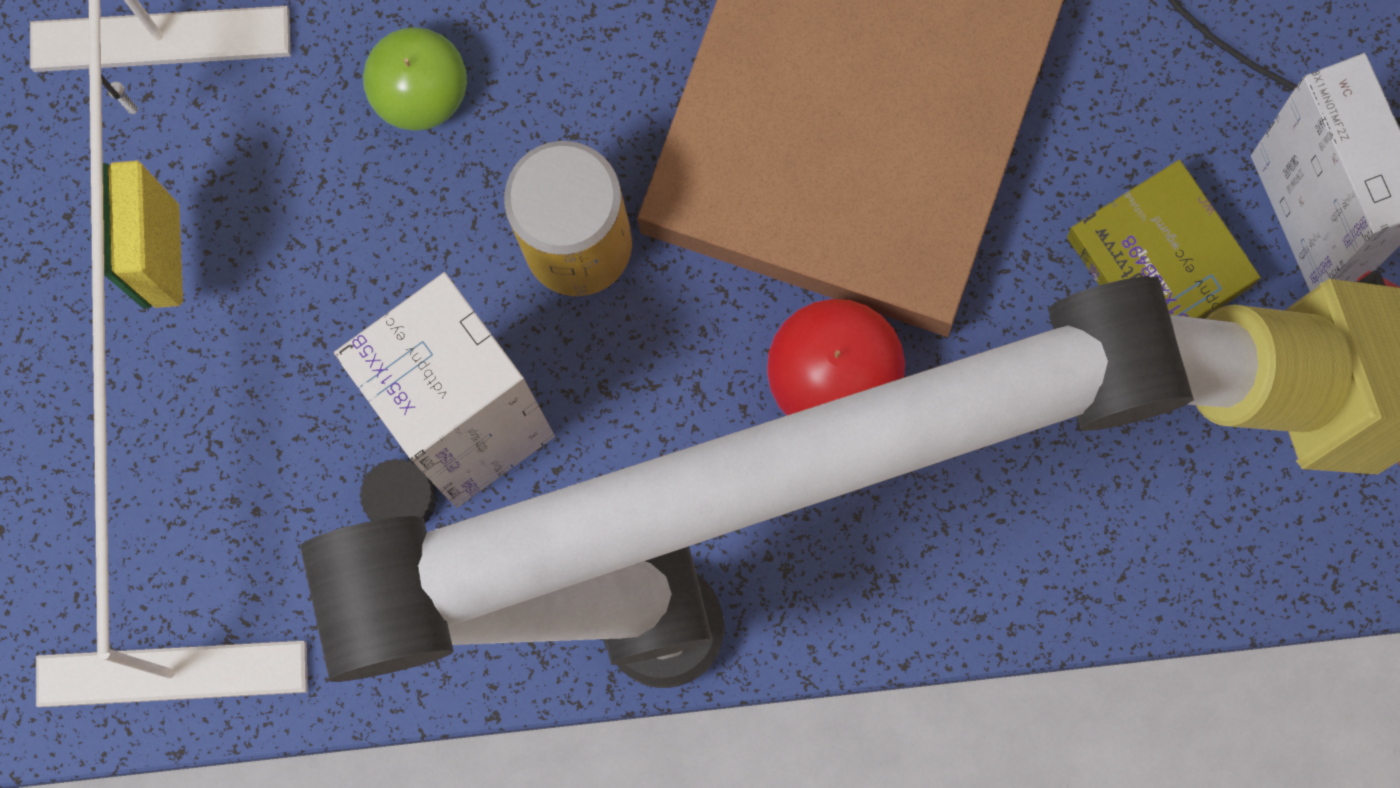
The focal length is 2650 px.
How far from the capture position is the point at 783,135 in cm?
158.1

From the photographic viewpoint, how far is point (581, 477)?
1590mm

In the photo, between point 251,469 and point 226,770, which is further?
point 226,770

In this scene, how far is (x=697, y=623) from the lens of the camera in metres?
1.369

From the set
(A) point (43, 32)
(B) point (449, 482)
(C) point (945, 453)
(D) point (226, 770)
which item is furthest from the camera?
(D) point (226, 770)

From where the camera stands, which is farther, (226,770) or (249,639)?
(226,770)

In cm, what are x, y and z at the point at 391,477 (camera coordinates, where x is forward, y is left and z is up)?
(156.9, 18.3, -5.0)

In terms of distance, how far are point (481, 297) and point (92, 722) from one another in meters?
0.344

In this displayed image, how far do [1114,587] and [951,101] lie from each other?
1.001 feet

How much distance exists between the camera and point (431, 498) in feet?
5.162

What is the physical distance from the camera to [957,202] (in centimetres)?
157.1

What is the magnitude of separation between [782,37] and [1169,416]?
1.067ft

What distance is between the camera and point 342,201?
1624 mm

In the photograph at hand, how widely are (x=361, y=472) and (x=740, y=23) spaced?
1.162 feet

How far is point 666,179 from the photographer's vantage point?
1.579m

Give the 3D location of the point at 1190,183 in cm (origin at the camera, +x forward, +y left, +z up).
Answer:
(158.1, -29.3, 12.6)

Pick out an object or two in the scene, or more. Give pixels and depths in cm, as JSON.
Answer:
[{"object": "cap", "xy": [397, 491], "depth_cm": 156.8}]

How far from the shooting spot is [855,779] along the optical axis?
2.264 meters
